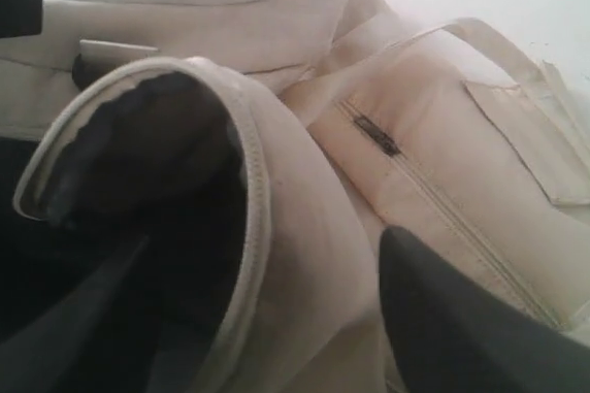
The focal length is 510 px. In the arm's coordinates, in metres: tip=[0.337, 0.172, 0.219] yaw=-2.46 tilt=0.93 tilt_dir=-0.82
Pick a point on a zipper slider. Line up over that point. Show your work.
Zipper slider: pixel (382, 139)
Where the gripper would land: (265, 281)
Gap right in the image ≈ 0.071 m
Gap up in the image ≈ 0.155 m
Image right, in the arm's axes = (cos(yaw), sin(yaw)) = (cos(-2.46), sin(-2.46)) = (-0.777, -0.630)
Image up, in the arm's axes = (-sin(yaw), cos(yaw)) = (0.630, -0.777)
Move = gap right × image right + gap up × image up = 0.071 × (-0.777, -0.630) + 0.155 × (0.630, -0.777) = (0.042, -0.165) m
Target = tip + move = (0.337, 0.172) + (0.042, -0.165) = (0.379, 0.007) m
Distance to move = √(0.042² + (-0.165)²) = 0.170 m
Already lined up (within 0.02 m)? 0.170 ≥ 0.02, so no
